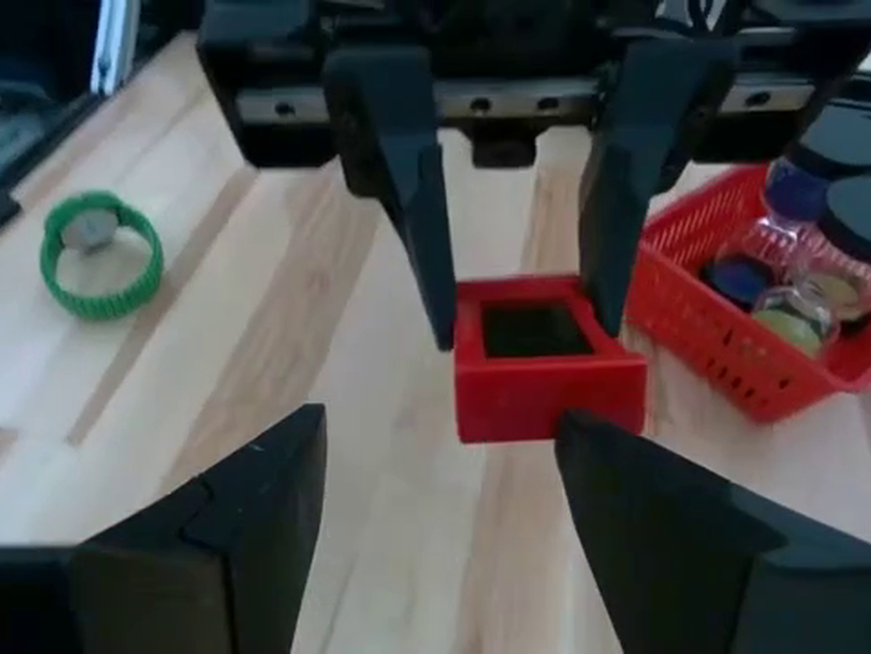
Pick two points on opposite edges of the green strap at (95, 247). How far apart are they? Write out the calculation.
Physical span ~ 6.8 cm
Edges: (71, 199), (128, 313)
Span in pixels = sqrt((128 - 71)**2 + (313 - 199)**2) = 127 px
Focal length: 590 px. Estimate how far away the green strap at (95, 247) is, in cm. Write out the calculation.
Depth = focal length * physical span / span in pixels = 590 * 6.8 / 127 = 31.6 cm
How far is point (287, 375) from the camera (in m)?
0.292
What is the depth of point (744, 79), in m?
0.171
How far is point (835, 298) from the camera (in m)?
0.255
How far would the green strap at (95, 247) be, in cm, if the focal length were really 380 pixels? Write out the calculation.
Depth = focal length * physical span / span in pixels = 380 * 6.8 / 127 = 20.3 cm
